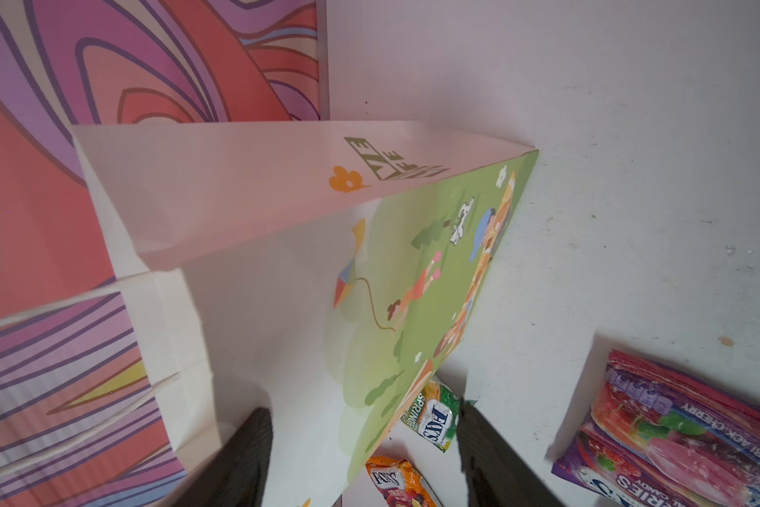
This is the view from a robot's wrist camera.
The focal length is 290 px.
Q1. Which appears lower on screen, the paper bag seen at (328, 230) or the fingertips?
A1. The fingertips.

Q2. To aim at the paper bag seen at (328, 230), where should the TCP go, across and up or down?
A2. 0.8 cm left and 5.4 cm up.

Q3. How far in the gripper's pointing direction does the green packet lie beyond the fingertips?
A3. 17.3 cm.

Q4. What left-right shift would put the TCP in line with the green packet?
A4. 9.2 cm right.

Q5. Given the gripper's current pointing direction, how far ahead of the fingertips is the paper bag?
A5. 2.2 cm.

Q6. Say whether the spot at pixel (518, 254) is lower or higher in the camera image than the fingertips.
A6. Higher.

